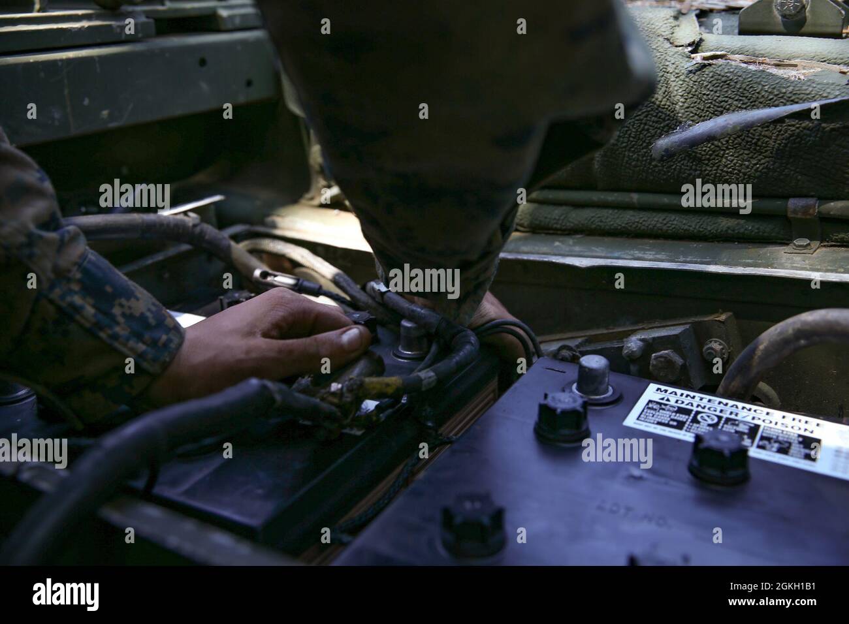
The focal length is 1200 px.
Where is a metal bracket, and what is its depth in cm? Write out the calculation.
Location: (804, 225)
Edges: (803, 197), (805, 253)
Apparent size = √((805 - 803)² + (253 - 197)²) = 56 px
Real size ≈ 6.0 cm
Depth = focal length × real size / apparent size = 1200 × 6.0 / 56 = 128.6 cm
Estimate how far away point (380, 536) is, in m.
0.83
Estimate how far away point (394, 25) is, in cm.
78.8
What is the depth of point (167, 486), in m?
0.89
